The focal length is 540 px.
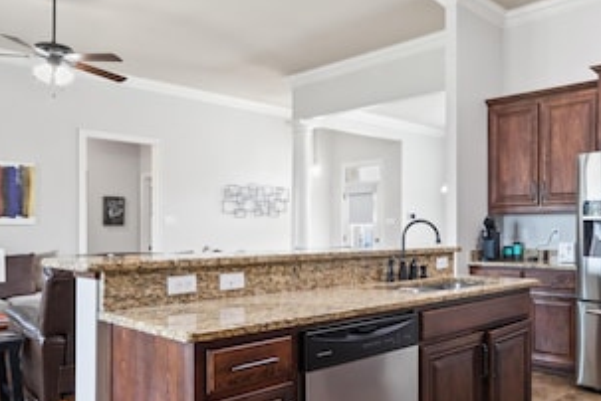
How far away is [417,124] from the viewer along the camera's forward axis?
9390 mm

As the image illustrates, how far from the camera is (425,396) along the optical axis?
2.22 m

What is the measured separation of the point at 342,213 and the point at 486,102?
5282 mm

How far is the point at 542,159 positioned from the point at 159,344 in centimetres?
364

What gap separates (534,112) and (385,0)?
1.64m

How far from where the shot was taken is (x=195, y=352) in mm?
1630

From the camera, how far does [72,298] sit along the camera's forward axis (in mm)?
3688

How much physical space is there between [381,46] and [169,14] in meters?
2.12

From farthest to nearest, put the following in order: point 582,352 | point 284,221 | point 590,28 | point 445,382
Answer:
point 284,221
point 590,28
point 582,352
point 445,382

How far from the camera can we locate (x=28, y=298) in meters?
6.15

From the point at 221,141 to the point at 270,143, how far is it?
0.84 m

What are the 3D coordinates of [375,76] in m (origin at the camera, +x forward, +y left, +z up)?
(6.32, -0.91, 1.41)

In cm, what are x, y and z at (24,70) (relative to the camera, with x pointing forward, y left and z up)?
(722, 298, 143)

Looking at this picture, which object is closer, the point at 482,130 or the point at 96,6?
the point at 482,130

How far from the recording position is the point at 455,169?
177 inches

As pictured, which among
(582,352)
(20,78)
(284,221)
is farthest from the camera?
(284,221)

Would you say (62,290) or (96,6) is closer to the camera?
(62,290)

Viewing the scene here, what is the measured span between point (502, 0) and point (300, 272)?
346 centimetres

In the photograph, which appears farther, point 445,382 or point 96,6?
point 96,6

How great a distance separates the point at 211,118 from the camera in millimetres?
8515

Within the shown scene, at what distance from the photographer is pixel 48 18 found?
19.8 feet

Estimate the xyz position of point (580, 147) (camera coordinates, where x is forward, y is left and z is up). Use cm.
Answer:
(410, -228, 44)

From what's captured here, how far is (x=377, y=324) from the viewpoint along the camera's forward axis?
207 cm
